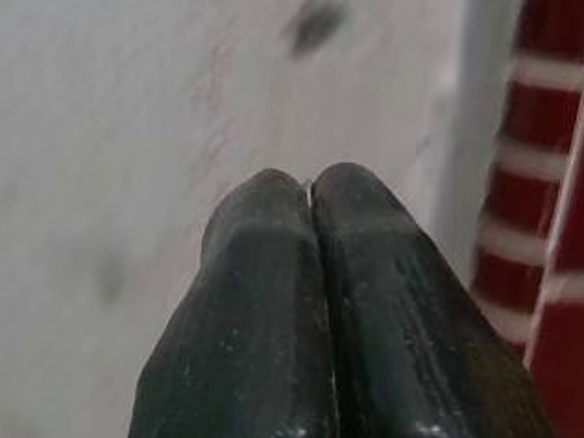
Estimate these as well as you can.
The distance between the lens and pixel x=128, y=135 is twenty-one centimetres.
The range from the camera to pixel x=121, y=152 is twenty-one centimetres.
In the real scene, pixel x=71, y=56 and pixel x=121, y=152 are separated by three centimetres, point to point.
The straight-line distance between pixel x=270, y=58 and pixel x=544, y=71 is seven centimetres.
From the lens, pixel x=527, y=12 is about twenty centimetres away.
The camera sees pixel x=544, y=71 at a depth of twenty centimetres.
